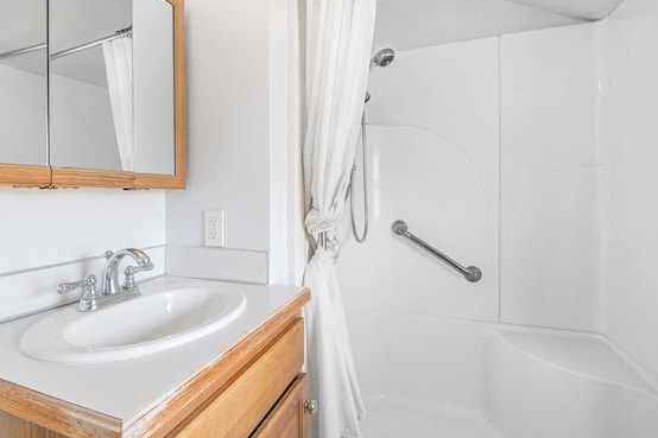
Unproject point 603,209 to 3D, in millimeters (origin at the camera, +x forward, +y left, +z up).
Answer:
(1395, -1246, 47)

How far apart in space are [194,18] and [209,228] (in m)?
0.76

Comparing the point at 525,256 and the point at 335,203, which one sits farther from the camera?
the point at 525,256

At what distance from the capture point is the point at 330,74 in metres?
1.06

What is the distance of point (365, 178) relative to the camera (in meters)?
1.65

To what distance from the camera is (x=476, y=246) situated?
1.55m

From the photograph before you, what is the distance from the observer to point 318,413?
1.13 m

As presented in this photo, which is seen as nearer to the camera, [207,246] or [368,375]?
[207,246]

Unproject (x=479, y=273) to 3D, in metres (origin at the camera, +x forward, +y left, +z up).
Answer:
(1.53, -0.75, -0.27)

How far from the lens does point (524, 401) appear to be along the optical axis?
52.0 inches

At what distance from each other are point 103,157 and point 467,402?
5.99 feet

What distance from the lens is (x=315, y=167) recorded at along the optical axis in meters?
1.12

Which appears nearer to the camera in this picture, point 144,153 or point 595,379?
point 144,153

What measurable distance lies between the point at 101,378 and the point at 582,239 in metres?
1.81

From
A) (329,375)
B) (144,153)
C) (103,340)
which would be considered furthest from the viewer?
(329,375)

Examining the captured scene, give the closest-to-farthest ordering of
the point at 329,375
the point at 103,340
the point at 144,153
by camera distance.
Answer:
1. the point at 103,340
2. the point at 144,153
3. the point at 329,375

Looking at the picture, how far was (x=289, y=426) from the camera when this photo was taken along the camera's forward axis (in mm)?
814

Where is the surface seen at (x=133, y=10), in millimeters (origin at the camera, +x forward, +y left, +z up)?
(874, 592, 634)

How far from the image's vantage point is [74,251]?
0.84 metres

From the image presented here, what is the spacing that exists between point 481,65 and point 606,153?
27.0 inches

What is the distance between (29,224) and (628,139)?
81.3 inches

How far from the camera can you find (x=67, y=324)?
0.66m

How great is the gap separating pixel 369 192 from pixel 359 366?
0.93 m
